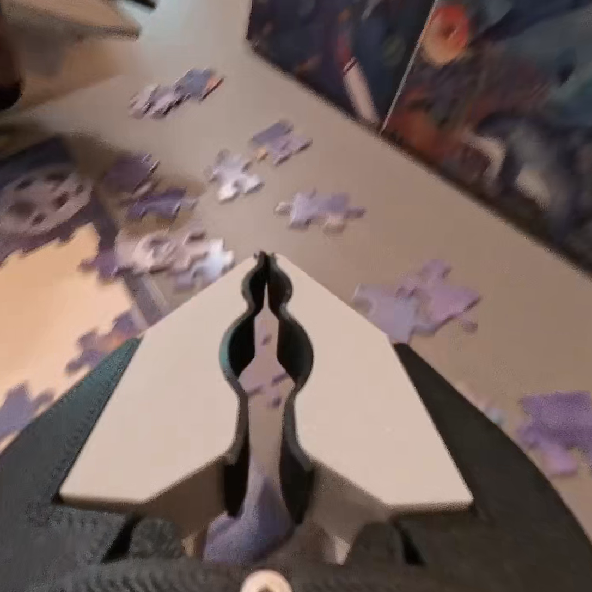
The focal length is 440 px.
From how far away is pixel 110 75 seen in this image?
340 millimetres

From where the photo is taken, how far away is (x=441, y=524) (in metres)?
0.063

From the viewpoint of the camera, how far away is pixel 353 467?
7.0 centimetres

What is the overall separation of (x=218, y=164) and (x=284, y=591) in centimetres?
26.2

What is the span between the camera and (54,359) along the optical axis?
0.695 feet

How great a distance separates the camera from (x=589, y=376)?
0.198 meters

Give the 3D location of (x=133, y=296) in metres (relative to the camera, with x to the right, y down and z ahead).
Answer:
(-0.088, 0.000, 0.229)

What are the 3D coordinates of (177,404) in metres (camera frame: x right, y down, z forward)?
(-0.022, 0.020, 0.078)

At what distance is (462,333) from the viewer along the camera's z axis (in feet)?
0.694

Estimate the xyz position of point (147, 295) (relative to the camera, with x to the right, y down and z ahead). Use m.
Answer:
(-0.080, 0.000, 0.230)

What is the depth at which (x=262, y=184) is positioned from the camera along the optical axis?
0.882ft

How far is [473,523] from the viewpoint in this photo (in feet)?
0.208

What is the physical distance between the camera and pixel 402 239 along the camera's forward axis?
0.242 metres
